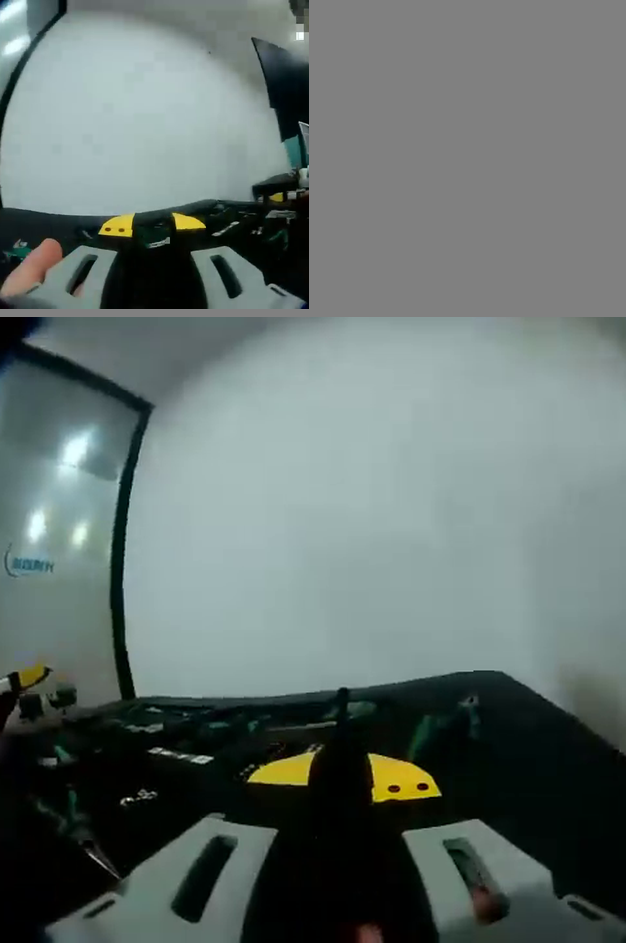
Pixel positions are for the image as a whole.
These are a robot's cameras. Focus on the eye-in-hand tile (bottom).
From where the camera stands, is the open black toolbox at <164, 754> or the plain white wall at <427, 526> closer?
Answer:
the open black toolbox
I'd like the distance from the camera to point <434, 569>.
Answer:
~54.0 cm
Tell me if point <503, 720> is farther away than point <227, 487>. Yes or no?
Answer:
no
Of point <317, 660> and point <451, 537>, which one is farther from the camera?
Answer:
point <317, 660>
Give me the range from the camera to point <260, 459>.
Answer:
~69.8 cm
